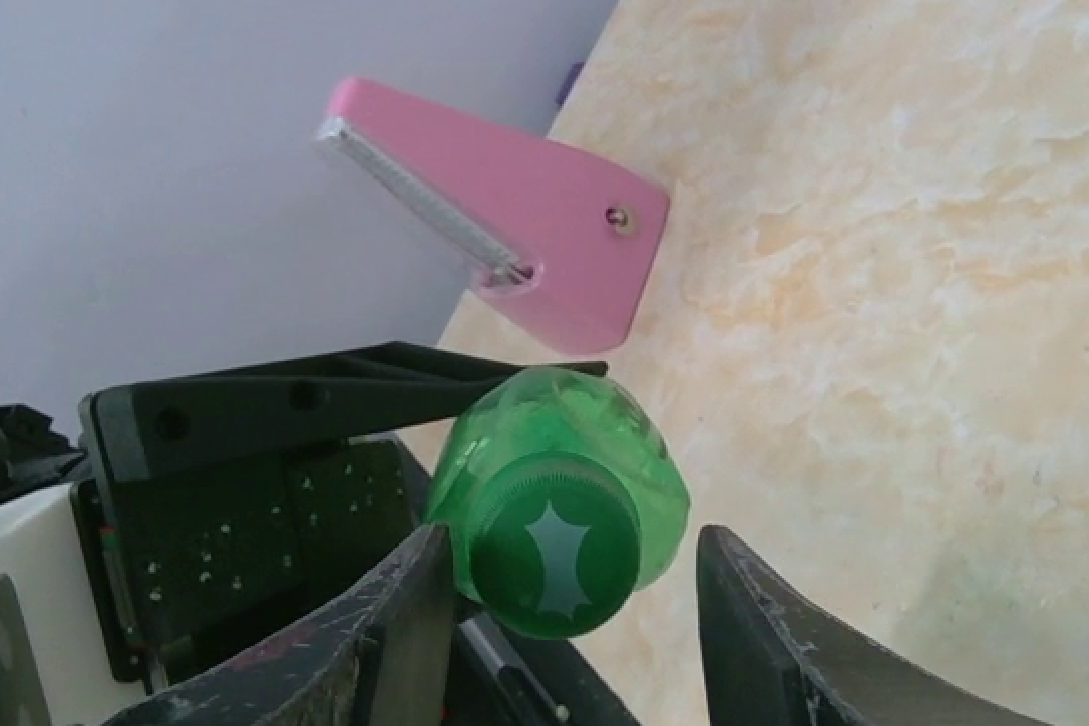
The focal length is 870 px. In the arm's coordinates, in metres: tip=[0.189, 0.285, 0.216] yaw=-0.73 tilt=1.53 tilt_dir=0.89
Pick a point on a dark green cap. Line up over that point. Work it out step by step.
Dark green cap: at (548, 526)
Where the gripper would land: (577, 540)
Error right in the image ≈ 0.000 m
Error up in the image ≈ 0.000 m
Image right, in the arm's axes = (cos(yaw), sin(yaw)) = (cos(-0.73), sin(-0.73)) = (0.745, -0.667)
Image up, in the arm's axes = (-sin(yaw), cos(yaw)) = (0.667, 0.745)
Move = error right × image right + error up × image up = 0.000 × (0.745, -0.667) + 0.000 × (0.667, 0.745) = (0.000, 0.000) m
New position = tip + move = (0.189, 0.285) + (0.000, 0.000) = (0.189, 0.285) m
Length of the move = √(0.000² + 0.000²) = 0.000 m
Already lined up (within 0.02 m)? 0.000 < 0.02, so yes
